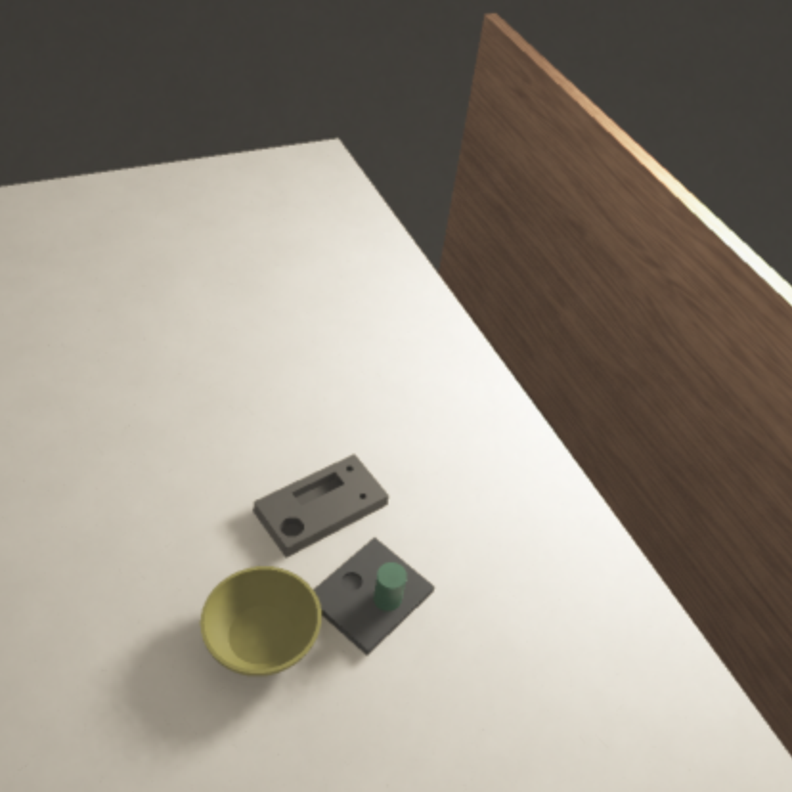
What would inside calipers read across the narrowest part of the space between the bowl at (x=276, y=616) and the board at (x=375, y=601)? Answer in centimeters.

About 1.0 cm

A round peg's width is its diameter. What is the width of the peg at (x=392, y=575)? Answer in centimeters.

About 2.6 cm

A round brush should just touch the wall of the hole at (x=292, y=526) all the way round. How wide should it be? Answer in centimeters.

About 2.3 cm

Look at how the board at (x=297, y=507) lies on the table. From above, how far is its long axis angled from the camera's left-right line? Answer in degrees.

About 35°

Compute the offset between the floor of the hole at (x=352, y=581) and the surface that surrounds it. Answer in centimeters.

About 0.4 cm

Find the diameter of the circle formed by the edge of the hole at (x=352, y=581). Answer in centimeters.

About 2.0 cm

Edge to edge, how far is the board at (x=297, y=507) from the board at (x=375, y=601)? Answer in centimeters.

About 2.8 cm

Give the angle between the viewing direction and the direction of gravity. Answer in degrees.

About 43°

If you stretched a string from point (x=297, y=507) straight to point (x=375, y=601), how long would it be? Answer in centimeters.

About 12.5 cm

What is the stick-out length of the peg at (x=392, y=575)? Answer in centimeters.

About 3.9 cm

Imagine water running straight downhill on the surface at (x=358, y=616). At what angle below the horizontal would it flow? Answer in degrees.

About 0°

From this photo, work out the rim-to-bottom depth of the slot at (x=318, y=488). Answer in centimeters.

About 1.2 cm

